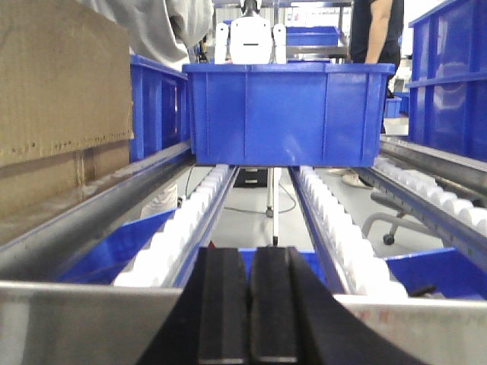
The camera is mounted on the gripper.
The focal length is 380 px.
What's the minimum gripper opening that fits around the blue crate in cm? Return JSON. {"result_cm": 17.3}
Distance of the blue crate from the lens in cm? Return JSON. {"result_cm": 63.6}
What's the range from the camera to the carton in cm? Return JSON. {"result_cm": 35.9}
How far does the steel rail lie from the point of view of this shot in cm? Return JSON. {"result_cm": 17.4}
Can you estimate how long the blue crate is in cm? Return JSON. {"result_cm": 34.2}
